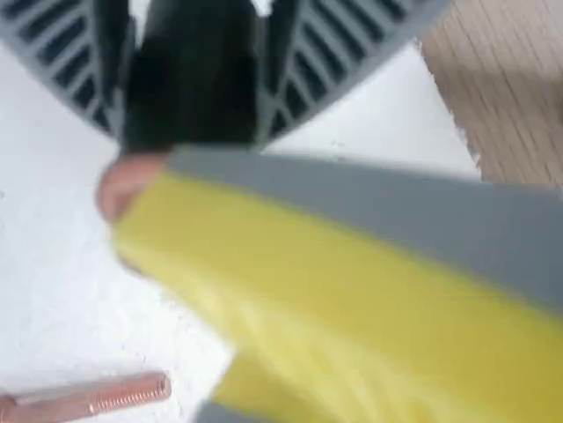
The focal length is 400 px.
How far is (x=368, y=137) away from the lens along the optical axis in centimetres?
31.8

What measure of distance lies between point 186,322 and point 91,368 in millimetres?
58

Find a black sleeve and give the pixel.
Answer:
[189,63]

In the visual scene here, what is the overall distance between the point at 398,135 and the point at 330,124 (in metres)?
0.06

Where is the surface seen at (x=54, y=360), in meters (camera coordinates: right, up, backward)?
(-0.139, -0.088, -0.234)

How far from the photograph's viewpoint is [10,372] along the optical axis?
9.06 inches

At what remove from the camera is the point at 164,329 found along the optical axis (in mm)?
244

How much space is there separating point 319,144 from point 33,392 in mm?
247

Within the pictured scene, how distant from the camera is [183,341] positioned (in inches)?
9.43

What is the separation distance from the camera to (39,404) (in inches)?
8.56

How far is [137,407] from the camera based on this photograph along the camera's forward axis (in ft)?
0.72

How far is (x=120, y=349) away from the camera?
9.36 inches

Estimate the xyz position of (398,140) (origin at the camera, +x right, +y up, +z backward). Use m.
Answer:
(0.087, 0.057, -0.317)

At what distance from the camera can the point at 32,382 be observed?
22.7cm
